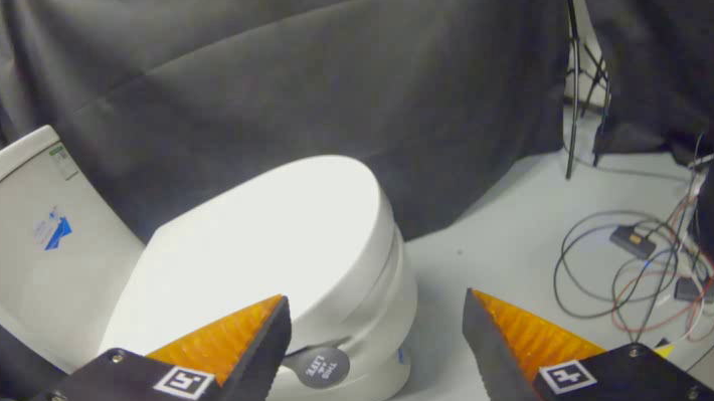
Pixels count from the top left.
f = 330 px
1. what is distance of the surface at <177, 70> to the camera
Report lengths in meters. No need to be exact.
Roughly 0.52 meters.
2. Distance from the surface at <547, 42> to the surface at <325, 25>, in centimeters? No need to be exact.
Roughly 50 centimeters.
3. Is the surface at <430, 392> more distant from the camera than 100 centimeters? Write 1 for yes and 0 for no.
0
